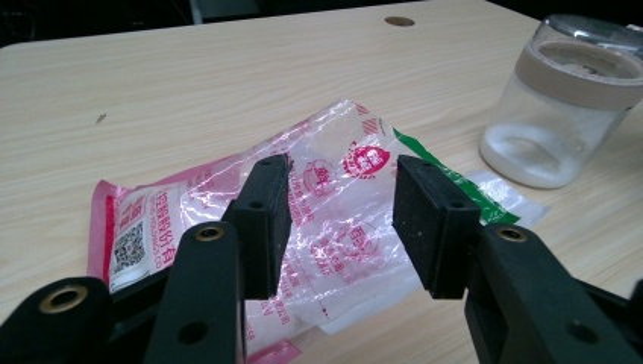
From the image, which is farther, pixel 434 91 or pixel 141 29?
pixel 141 29

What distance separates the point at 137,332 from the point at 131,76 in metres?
0.379

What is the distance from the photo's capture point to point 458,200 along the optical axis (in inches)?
3.15

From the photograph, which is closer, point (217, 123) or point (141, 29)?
point (217, 123)

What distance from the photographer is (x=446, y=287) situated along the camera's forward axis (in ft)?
0.271

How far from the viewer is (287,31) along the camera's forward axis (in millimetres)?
484

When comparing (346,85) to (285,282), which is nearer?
(285,282)

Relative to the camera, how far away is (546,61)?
22.1 centimetres

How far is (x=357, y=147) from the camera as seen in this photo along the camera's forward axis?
0.192 meters

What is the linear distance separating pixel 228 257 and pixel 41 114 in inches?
13.62

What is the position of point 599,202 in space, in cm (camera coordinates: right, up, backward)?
(22.1, -1.6, -25.9)

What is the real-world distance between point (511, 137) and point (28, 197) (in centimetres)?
36.2

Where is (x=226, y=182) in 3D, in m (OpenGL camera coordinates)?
(-0.049, 0.000, -0.170)

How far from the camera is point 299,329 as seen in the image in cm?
13.6

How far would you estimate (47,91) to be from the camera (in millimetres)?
331

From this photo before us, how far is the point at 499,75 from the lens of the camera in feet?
1.363

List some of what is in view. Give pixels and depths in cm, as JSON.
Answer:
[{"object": "bag", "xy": [334, 251], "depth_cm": 15.6}]
